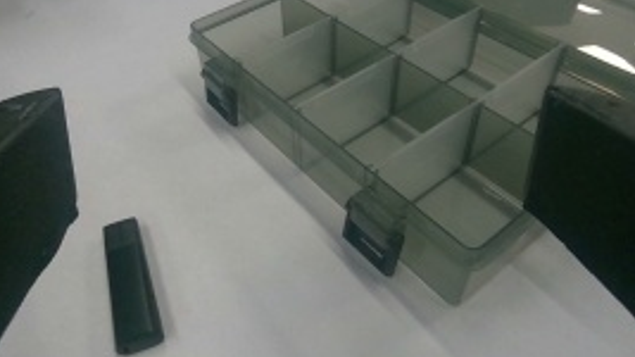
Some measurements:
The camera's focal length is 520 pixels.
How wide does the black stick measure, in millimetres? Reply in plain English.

The estimated width of the black stick is 17 millimetres.

